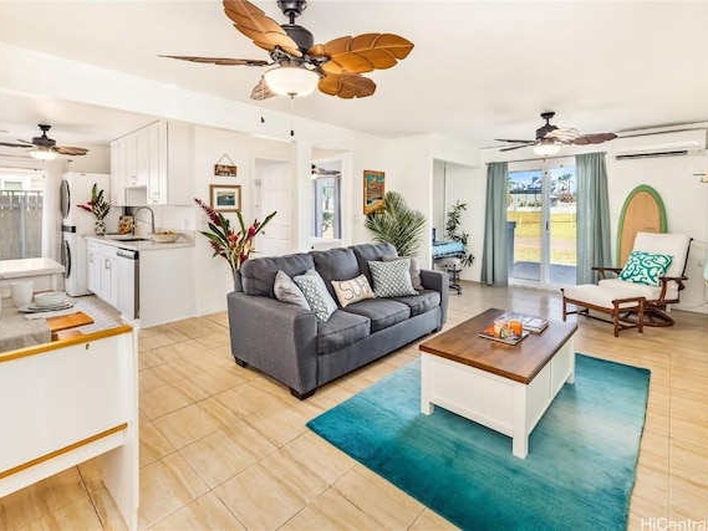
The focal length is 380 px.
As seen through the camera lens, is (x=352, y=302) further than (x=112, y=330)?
Yes

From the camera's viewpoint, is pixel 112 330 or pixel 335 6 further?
pixel 335 6

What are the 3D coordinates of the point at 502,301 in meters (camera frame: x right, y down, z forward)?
(2.26, 0.55, 5.88)

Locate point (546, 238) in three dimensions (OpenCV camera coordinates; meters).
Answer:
(3.33, -0.47, 6.67)

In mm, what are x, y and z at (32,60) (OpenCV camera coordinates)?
(-2489, -1592, 2897)

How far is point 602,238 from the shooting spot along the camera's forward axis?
590cm

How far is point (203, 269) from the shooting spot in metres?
4.86

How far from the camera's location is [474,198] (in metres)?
7.38

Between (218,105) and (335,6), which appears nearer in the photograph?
(335,6)

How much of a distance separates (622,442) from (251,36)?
3.01 m

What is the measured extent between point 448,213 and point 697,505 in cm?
636

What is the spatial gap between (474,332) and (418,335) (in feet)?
3.48

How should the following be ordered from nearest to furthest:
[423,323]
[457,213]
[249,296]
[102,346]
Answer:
[102,346], [249,296], [423,323], [457,213]

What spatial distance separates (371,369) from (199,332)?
6.88 feet

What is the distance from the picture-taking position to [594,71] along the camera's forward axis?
3.34 meters

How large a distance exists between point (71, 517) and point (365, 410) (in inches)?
63.9

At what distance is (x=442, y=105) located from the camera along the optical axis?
433 cm

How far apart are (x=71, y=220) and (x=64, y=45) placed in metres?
3.85

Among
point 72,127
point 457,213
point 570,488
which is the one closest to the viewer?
point 570,488

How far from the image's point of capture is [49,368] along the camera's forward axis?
1.36m

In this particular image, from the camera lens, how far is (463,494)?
6.05ft

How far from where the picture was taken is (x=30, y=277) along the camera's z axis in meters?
2.49

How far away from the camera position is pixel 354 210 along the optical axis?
6.04m
